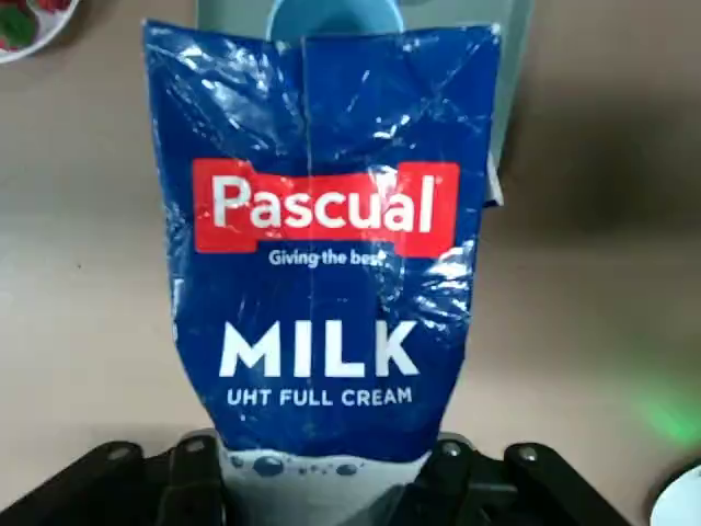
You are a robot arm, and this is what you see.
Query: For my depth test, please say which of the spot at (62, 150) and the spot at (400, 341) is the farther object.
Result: The spot at (62, 150).
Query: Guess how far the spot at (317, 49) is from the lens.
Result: 6.7 cm.
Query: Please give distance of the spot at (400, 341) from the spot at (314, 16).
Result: 24.2 cm.
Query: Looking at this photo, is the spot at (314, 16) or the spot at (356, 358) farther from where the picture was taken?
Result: The spot at (314, 16).
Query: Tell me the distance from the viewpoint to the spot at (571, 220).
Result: 40.4 cm.
